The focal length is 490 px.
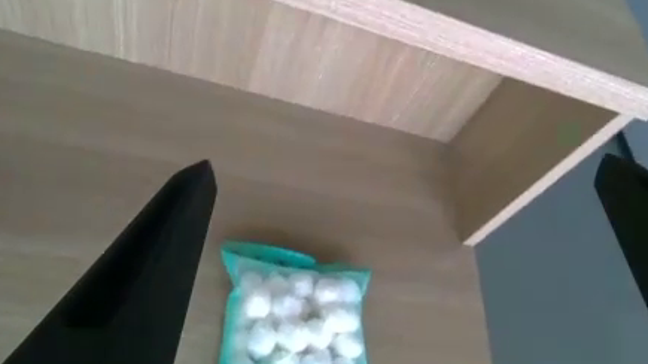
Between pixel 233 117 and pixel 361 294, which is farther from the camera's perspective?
pixel 233 117

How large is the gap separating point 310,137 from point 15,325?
0.33 metres

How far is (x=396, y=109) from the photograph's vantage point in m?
0.60

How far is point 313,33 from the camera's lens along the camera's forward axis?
1.647 feet

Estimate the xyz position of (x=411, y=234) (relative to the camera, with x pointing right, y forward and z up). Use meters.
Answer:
(0.099, 0.536, -0.060)

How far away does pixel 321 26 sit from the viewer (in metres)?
0.49

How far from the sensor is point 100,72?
20.22 inches

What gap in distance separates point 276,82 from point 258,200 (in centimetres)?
14.7

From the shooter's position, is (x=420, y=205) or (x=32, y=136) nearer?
(x=32, y=136)

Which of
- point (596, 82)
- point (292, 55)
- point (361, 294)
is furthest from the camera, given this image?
point (292, 55)

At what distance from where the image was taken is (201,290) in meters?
0.43

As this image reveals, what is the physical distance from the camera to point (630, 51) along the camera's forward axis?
365 millimetres

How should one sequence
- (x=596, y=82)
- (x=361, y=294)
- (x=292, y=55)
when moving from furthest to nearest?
(x=292, y=55)
(x=361, y=294)
(x=596, y=82)

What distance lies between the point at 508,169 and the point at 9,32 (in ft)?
1.69

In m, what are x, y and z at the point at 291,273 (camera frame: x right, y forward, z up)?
(-0.027, 0.424, -0.080)

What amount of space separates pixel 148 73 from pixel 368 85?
0.24m

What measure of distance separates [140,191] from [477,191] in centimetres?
34.8

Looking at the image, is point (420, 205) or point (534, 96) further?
point (420, 205)

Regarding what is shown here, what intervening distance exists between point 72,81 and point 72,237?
16.9 centimetres

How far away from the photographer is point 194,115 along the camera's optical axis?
52.4 cm

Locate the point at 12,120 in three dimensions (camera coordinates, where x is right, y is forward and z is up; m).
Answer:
(-0.275, 0.456, 0.054)

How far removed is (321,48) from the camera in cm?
51.8

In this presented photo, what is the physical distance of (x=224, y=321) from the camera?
1.375ft
